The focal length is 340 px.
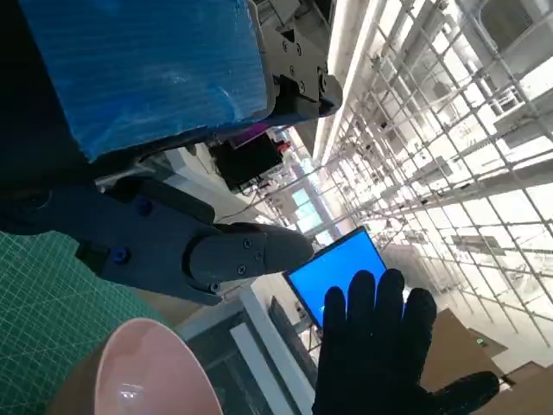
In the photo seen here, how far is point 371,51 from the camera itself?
4381 millimetres

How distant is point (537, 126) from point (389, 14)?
1970mm

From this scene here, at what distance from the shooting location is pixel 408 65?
394.5 centimetres

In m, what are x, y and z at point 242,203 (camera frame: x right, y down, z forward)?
(-0.199, -0.036, 2.042)

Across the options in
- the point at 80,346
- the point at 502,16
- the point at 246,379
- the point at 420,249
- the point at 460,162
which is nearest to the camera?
the point at 80,346

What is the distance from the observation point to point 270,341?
1098 millimetres

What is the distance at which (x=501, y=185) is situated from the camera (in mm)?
3368

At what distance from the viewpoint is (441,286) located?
522.4cm

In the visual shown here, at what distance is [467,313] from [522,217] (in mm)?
1986

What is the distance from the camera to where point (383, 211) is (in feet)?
18.412

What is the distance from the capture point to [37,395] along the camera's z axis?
0.294 metres

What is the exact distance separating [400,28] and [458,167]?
1737 millimetres

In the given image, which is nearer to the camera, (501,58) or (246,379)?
(246,379)

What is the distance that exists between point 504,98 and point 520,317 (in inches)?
108.06

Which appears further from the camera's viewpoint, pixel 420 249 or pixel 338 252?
pixel 420 249

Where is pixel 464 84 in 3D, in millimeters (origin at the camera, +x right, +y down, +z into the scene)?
(1849, -1227, 3287)

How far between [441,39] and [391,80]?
45.74 inches

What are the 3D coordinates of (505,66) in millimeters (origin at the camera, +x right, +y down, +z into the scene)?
(1854, -1159, 2709)

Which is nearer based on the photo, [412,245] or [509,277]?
[509,277]

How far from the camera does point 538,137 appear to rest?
9.224 feet

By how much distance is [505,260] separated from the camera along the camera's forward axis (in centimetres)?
402.2

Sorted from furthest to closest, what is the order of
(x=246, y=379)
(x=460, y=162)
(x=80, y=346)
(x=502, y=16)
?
(x=460, y=162)
(x=502, y=16)
(x=246, y=379)
(x=80, y=346)

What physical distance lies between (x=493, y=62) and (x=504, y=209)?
5.354 ft
